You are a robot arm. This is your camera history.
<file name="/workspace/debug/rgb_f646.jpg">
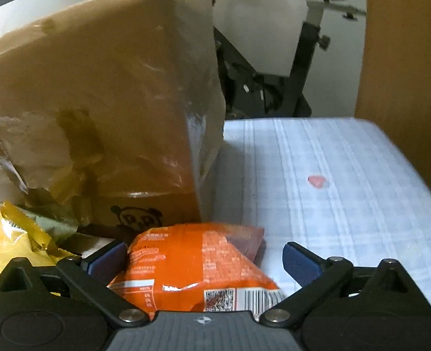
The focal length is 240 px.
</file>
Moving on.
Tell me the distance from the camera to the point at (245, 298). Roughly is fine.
It's about 102 mm away.

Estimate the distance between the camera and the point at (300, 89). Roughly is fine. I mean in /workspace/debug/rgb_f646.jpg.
That's 876 mm.

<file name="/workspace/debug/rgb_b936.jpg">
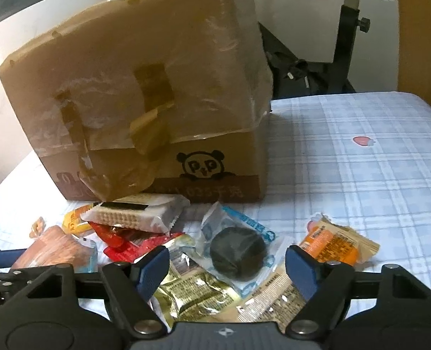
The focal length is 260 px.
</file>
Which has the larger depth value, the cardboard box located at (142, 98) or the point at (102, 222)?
The point at (102, 222) is farther.

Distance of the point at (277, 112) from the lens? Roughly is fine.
The camera is 419 mm from the point at (277, 112).

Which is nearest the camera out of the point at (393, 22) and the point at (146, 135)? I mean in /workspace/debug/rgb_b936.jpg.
The point at (146, 135) is nearer the lens.

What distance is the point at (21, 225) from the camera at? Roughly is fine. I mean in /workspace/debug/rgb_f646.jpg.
Roughly 134 mm.

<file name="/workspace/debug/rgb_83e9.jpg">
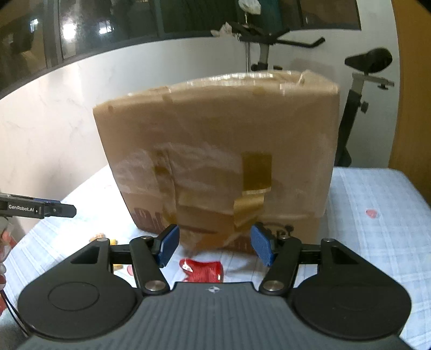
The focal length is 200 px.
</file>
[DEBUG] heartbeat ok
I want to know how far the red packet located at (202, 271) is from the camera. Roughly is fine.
Estimated at 235 mm.

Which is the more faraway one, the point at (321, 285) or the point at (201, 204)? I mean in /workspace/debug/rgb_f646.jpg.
The point at (201, 204).

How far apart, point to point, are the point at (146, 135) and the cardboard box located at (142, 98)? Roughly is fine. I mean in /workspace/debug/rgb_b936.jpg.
About 36 mm, straight-line.

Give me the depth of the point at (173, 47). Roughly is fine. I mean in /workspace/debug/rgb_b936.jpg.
Around 180 mm.

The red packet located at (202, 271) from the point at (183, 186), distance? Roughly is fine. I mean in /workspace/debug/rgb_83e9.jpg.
It comes to 110 mm.

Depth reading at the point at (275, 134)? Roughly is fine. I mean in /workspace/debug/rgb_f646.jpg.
I'd estimate 380 mm.

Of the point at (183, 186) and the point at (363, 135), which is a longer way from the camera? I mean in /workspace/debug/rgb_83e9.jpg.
The point at (363, 135), I'd say.

